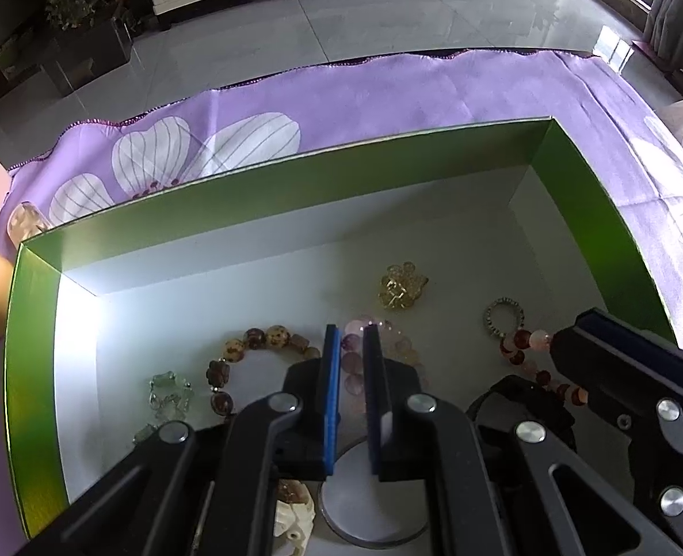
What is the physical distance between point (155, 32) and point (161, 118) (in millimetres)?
1496

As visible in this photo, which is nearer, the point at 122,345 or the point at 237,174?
the point at 237,174

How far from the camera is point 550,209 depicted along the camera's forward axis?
0.159 metres

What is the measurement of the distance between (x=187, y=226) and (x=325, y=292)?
77 mm

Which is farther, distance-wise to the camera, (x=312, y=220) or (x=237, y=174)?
(x=312, y=220)

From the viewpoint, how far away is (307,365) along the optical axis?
0.103m

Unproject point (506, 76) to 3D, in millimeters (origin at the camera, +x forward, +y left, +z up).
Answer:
(257, -150, 179)

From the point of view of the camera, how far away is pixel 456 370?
0.164 metres

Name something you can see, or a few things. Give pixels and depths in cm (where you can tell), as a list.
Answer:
- gold flower brooch (403, 286): 17.3 cm
- pink bead bracelet (352, 362)
- small ring (502, 314)
- green box (33, 340)
- cream carved bracelet (292, 519)
- silver bangle (373, 519)

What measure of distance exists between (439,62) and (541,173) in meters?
0.176

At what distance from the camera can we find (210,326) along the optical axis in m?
0.178

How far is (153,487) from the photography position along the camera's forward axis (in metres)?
0.053

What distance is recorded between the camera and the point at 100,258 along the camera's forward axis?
152 mm

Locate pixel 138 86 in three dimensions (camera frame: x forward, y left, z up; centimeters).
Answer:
(98.5, 74.3, 67.0)

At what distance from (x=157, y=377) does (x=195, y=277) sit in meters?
0.061

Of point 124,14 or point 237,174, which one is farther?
point 124,14

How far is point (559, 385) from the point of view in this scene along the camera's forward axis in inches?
5.78

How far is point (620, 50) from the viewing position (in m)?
1.076
